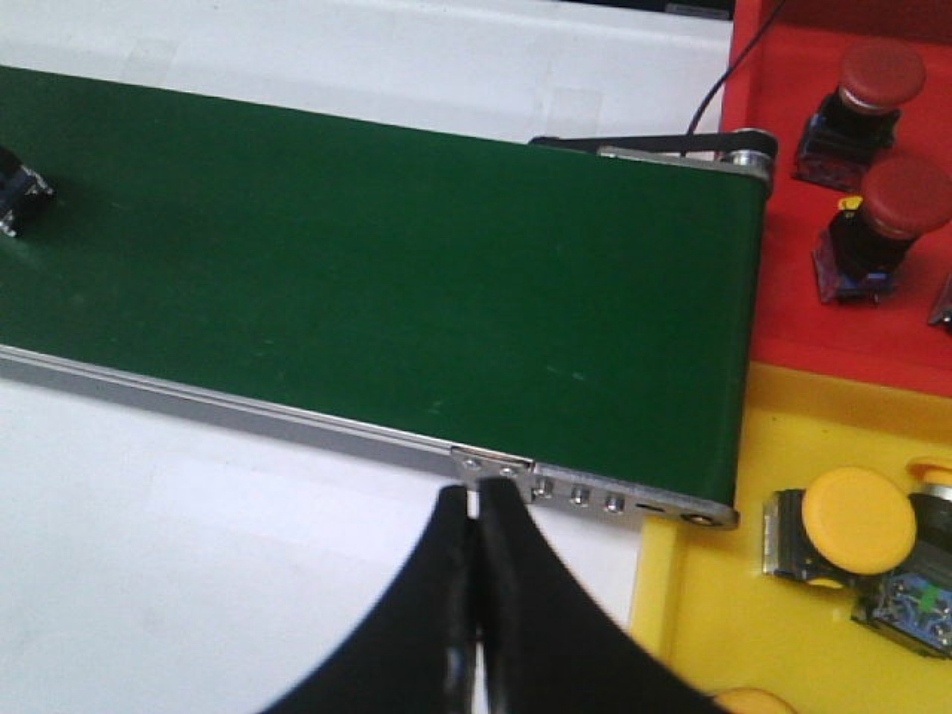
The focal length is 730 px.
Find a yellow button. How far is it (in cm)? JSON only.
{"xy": [857, 513], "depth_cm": 26.0}
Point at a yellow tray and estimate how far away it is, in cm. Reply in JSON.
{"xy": [732, 625], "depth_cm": 31.9}
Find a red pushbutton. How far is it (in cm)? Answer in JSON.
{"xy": [881, 70], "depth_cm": 33.1}
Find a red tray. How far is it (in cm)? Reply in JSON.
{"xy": [884, 342], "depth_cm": 36.4}
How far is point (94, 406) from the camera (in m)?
0.390
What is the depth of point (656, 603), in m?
0.299
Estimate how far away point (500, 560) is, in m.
0.088
